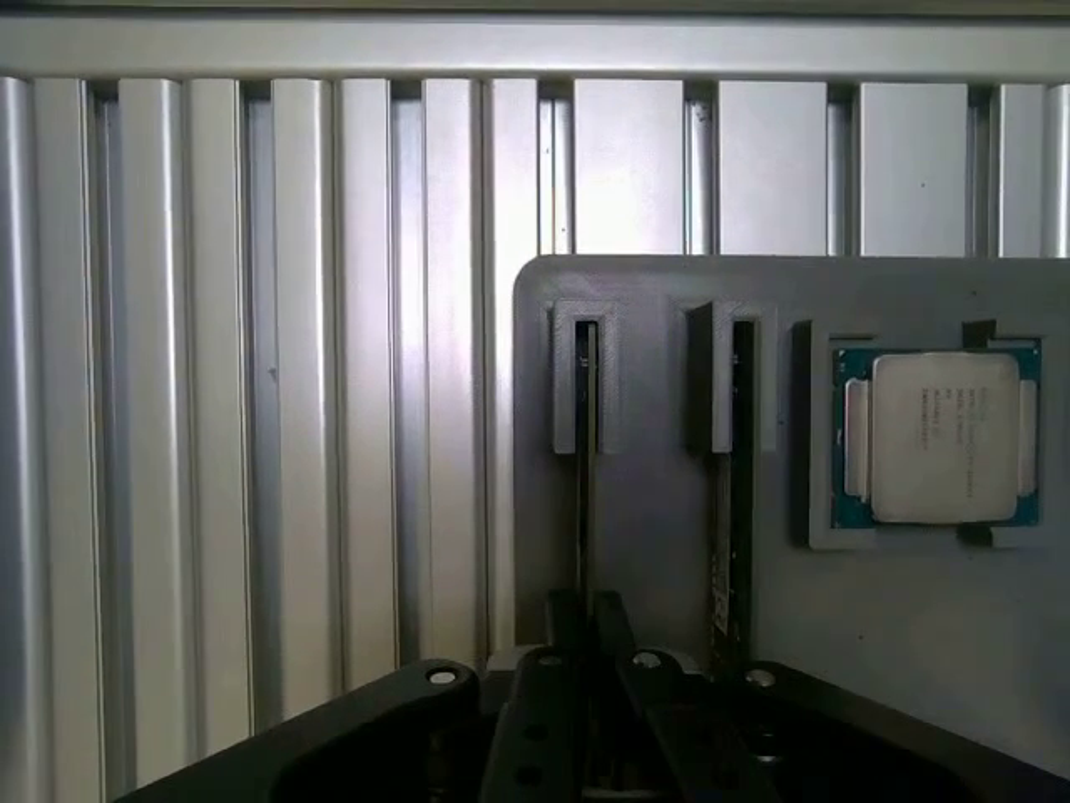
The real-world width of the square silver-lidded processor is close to thirty-eight millimetres.
